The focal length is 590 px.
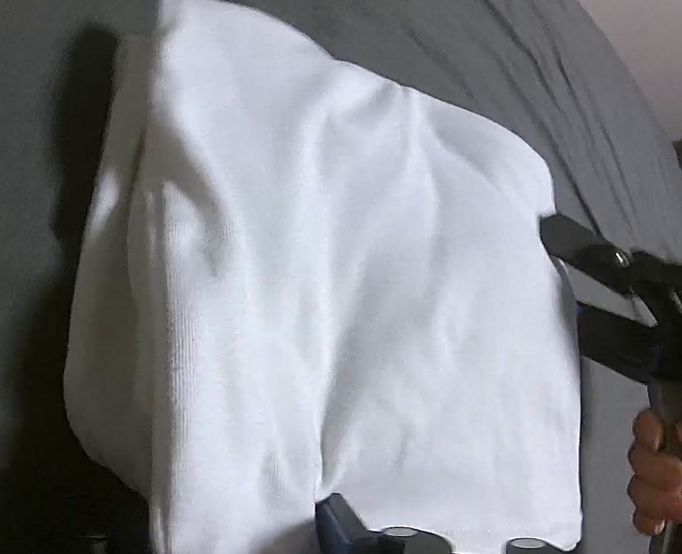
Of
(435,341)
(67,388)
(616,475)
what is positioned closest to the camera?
(67,388)

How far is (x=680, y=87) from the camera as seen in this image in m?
2.288

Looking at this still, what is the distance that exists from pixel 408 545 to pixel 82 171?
0.392 feet

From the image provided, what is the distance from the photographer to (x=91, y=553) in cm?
8.4

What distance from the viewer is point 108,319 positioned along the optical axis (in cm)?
12.6

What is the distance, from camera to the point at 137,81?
150mm

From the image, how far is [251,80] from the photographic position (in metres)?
0.171

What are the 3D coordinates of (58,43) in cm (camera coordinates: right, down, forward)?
(-7.8, -7.1, 14.8)

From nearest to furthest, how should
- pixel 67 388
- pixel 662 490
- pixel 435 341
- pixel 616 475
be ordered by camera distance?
pixel 67 388
pixel 435 341
pixel 662 490
pixel 616 475

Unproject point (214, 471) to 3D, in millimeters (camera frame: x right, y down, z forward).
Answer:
(-25, 39, 112)

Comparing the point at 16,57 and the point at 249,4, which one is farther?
the point at 249,4

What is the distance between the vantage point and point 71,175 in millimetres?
142

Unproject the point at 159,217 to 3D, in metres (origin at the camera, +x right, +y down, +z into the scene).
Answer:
(-0.040, -0.014, 0.127)

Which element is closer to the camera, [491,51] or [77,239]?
[77,239]

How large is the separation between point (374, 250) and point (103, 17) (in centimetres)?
11.1

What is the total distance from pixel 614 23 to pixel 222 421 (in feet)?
8.131

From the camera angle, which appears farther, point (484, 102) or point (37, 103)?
point (484, 102)

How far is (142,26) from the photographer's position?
173 millimetres

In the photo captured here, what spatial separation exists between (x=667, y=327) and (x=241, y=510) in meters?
0.229

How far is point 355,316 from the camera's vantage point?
0.166 meters

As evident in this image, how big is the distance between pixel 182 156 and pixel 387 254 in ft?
0.241

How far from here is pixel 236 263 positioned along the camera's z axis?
132mm

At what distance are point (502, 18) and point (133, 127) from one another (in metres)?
0.374
